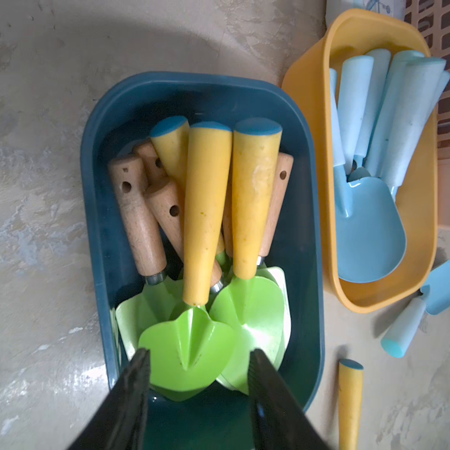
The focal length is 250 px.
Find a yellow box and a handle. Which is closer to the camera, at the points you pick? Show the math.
Yellow box: at (360, 32), depth ≈ 21.7 cm
Handle: at (128, 175), depth ≈ 16.5 cm
Comparison: 16.5 < 21.7
Closer: handle
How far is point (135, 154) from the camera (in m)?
0.17
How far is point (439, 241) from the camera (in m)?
0.41
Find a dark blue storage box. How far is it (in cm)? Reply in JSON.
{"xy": [205, 422], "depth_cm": 20.2}
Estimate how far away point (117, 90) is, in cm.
13.3
